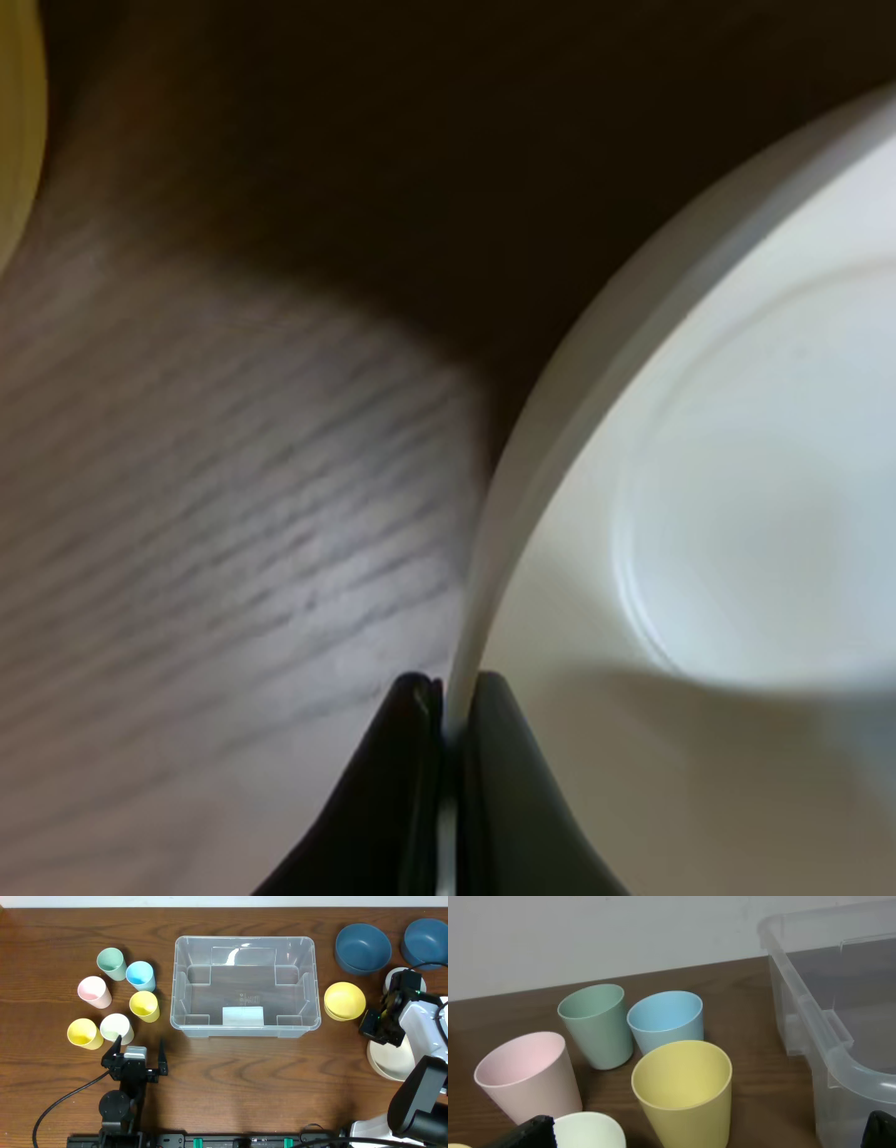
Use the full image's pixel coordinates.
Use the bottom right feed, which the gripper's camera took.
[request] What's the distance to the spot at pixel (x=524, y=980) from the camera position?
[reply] 641 mm.
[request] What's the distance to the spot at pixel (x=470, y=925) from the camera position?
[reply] 589 mm.
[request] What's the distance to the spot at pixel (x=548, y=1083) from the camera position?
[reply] 292 mm.
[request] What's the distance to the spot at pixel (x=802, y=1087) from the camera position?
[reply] 312 mm.
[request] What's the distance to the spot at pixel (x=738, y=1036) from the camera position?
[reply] 403 mm.
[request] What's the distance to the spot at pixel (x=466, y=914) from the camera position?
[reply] 579 mm.
